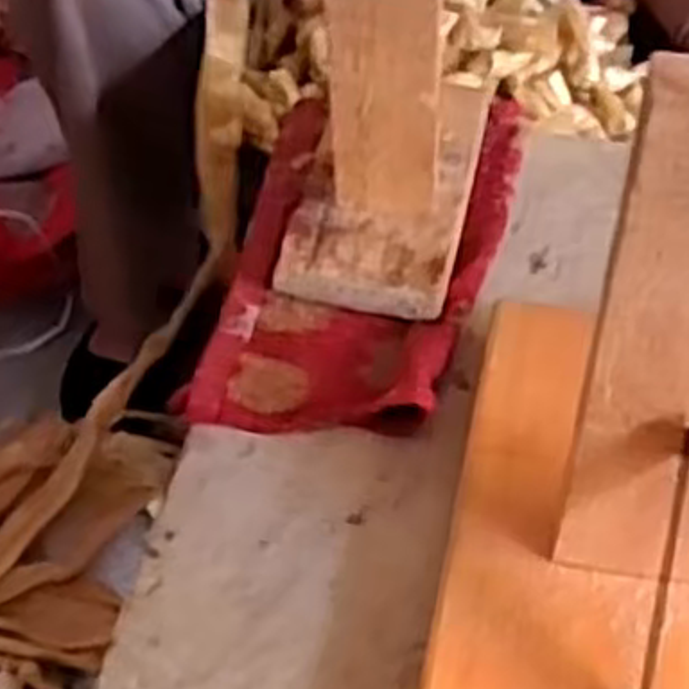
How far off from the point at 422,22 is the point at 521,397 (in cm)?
14.7

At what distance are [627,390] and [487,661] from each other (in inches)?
4.19

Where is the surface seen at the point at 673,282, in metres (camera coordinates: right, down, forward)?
(0.084, -0.016, 0.313)

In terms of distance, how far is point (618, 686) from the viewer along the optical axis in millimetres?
387

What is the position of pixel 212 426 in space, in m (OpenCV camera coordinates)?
(-0.051, 0.032, 0.489)

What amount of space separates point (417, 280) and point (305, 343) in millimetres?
53

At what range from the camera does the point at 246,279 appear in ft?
1.785

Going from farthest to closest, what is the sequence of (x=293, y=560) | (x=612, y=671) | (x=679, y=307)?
(x=293, y=560)
(x=612, y=671)
(x=679, y=307)

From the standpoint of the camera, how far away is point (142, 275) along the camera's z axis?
95.1cm

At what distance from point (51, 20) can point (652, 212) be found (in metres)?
0.601

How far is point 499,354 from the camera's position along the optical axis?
0.485m

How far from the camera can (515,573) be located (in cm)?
41.7

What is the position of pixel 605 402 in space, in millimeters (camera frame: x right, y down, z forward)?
(75, 17, 352)

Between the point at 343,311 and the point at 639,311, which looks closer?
the point at 639,311

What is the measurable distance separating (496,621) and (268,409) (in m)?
0.134

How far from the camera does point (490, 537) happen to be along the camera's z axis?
16.90 inches

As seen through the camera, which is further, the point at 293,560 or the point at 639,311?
the point at 293,560

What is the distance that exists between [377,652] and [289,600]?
0.036 m

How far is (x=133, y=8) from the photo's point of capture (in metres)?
0.807

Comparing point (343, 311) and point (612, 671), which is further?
point (343, 311)

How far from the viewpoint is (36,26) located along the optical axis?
0.826 metres

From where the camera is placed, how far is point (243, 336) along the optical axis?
0.515 m

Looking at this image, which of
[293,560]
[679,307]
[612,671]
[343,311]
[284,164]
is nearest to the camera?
[679,307]
